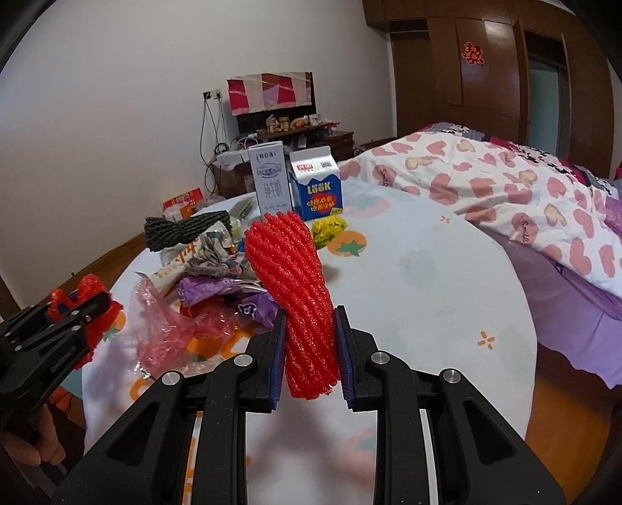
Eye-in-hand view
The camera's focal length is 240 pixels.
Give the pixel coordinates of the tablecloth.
[427, 295]
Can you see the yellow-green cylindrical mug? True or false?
false
